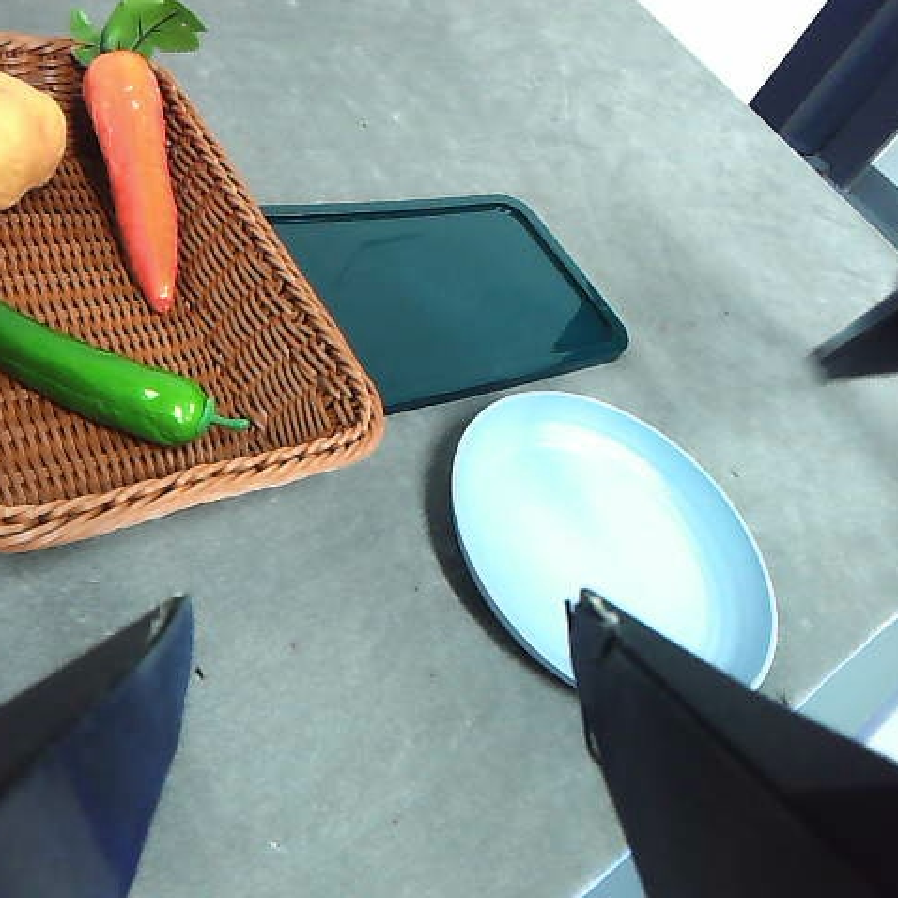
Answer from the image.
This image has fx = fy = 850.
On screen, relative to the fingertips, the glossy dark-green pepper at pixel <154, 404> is higher.
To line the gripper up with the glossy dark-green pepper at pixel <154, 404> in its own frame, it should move 10cm left and 4cm down.
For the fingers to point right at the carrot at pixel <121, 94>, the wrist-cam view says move up.
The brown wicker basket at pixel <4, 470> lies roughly 27cm from the fingertips.
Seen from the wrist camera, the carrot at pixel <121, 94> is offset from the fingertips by 13cm left.
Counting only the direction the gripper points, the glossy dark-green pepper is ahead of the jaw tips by 23cm.
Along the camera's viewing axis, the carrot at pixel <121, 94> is 43cm out.
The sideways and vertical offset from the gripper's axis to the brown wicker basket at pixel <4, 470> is 16cm left and 6cm down.
